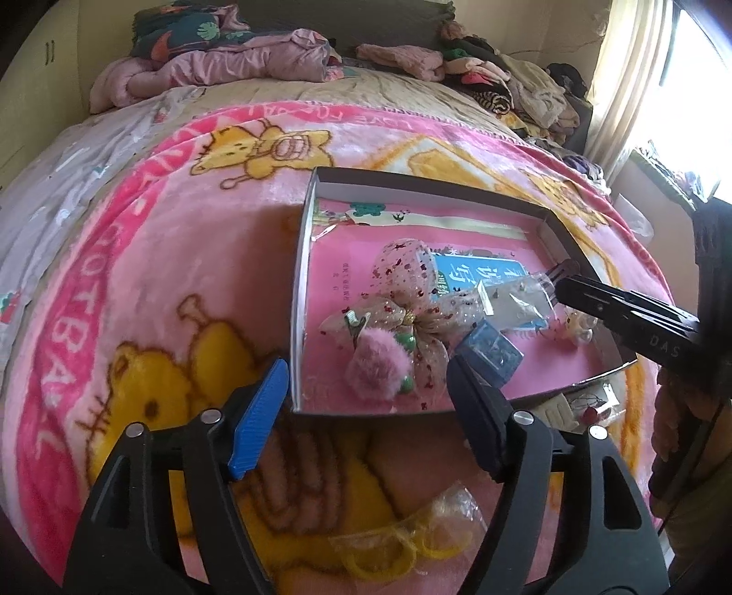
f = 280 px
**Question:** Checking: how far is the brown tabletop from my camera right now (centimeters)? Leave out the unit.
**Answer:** Can't see any brown tabletop.

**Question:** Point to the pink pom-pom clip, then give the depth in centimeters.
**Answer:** (377, 359), 14.3cm

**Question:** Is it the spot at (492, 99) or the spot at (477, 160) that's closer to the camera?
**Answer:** spot at (477, 160)

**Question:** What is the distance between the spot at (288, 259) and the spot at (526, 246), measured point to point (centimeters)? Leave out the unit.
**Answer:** 26.9

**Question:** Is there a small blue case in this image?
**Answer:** Yes.

